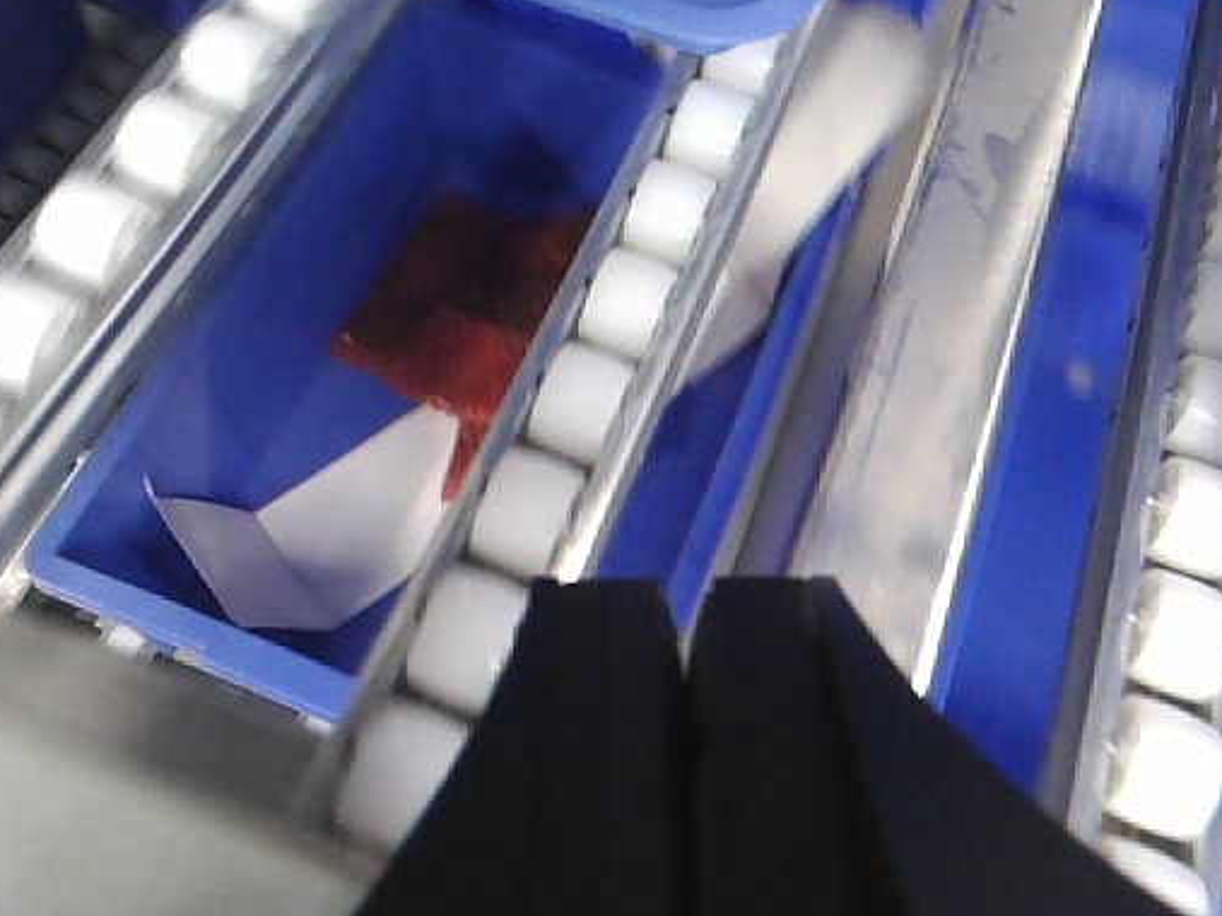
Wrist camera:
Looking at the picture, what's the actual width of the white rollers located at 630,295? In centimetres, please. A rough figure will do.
From the image, the width of the white rollers located at 630,295 is estimated at 2 centimetres.
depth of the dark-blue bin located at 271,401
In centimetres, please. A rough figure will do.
The z-distance from the camera to the dark-blue bin located at 271,401 is 83 centimetres.
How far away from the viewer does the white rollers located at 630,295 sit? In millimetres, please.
The camera sees the white rollers located at 630,295 at a depth of 340 millimetres.
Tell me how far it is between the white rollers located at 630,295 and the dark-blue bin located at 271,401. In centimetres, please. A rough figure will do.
distance from the white rollers located at 630,295 to the dark-blue bin located at 271,401 is roughly 56 centimetres
